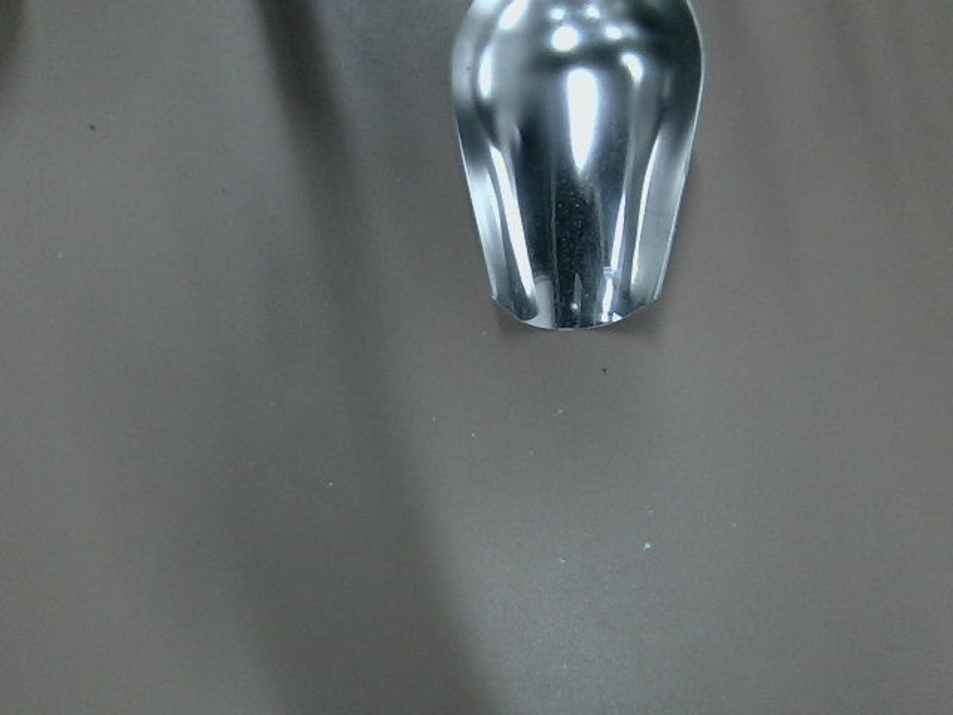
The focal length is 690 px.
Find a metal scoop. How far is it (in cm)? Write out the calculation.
Location: (577, 93)
Edge pixels: (465, 164), (687, 164)
Span in pixels = 687 - 465 = 222 px
Physical span ≈ 9.1 cm
Distance from the camera = focal length · physical span / span in pixels = 690 · 9.1 / 222 = 28.3 cm
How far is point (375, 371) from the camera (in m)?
0.30
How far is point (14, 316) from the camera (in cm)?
30.7
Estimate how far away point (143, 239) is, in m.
0.30
